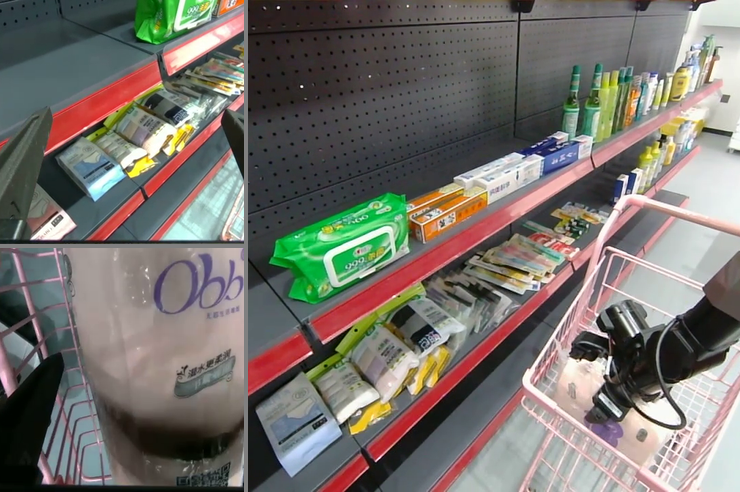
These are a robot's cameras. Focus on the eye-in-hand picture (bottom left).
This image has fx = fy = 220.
Input: How much distance separates the camera from the point at (14, 338)? Tell me briefly.
Output: About 0.598 metres from the camera.
Input: Say the depth of the point at (15, 310). Tell me briefly.
Output: 0.780 metres from the camera.
Input: The point at (19, 310) vs the point at (19, 338), which is nearer the lens? Tell me briefly.
Output: The point at (19, 338) is closer to the camera.
Input: Calculate the distance from the point at (19, 310) to the point at (14, 338). Tell me briefly.
Output: That's roughly 0.232 metres.
Input: Tell me how far it is between the point at (19, 338) and the point at (15, 310). Tell me briefly.
Output: I get 0.240 metres.
